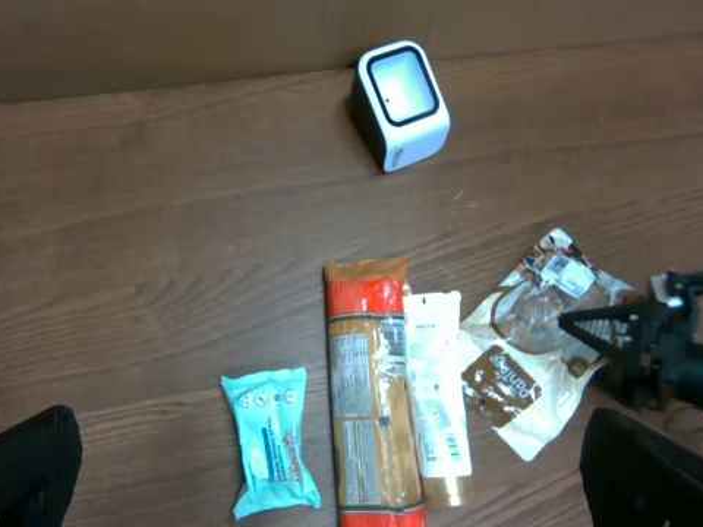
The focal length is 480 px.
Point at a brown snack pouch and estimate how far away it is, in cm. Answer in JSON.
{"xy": [372, 425], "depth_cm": 45.5}
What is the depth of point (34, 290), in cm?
50.1
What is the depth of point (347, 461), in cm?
45.3
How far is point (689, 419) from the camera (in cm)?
53.7
